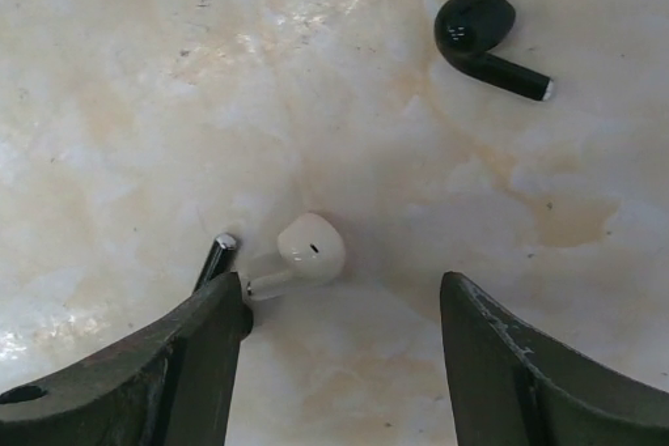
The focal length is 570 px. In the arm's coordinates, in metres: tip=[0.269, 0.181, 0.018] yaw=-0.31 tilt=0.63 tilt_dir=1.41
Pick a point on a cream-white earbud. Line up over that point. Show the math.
Cream-white earbud: at (312, 245)
Spot straight below the gripper: (344, 278)
Error right in the picture ≈ -0.008 m
Error up in the picture ≈ 0.011 m
Picture right, in the arm's axes = (cos(yaw), sin(yaw)) = (cos(-0.31), sin(-0.31)) = (0.952, -0.305)
Picture up, in the arm's axes = (-sin(yaw), cos(yaw)) = (0.305, 0.952)
Move = error right × picture right + error up × picture up = -0.008 × (0.952, -0.305) + 0.011 × (0.305, 0.952) = (-0.004, 0.013) m
Goal = tip + move = (0.269, 0.181) + (-0.004, 0.013) = (0.265, 0.194) m
Distance to move = √((-0.004)² + 0.013²) = 0.014 m
Lined up before the move (within 0.02 m)? 0.014 < 0.02, so yes
